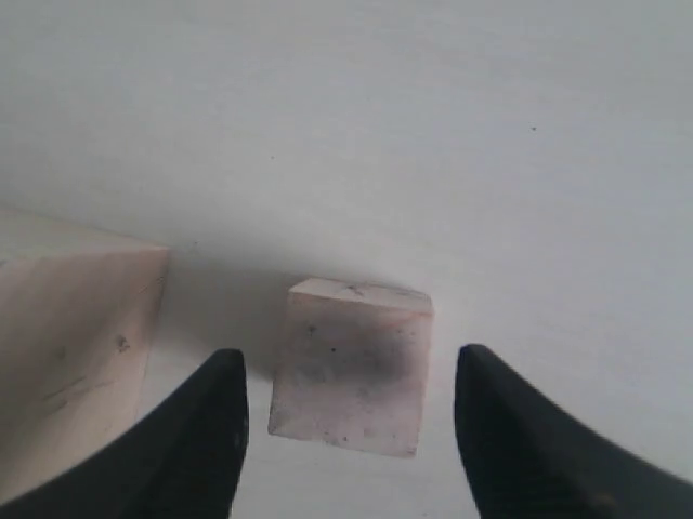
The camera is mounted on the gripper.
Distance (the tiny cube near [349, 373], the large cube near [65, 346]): 8 centimeters
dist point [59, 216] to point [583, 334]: 19 centimeters
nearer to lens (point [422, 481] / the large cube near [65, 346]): The large cube near [65, 346]
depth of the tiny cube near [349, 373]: 14 centimeters
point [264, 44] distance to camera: 19 centimeters
